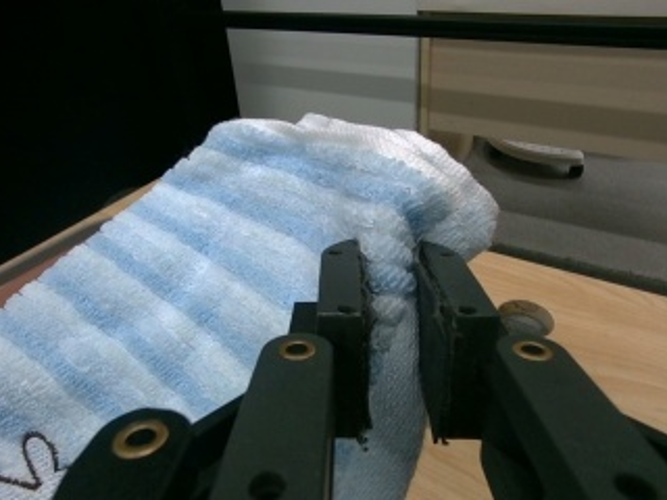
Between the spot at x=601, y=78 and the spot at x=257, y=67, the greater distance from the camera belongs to the spot at x=257, y=67.
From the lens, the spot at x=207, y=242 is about 0.15 m away.
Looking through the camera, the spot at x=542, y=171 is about 1.78 m away.
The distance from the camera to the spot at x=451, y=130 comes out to 1.42 m.
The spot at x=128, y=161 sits 1.46 m from the camera.
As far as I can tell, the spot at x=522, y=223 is 1.51 m from the camera.
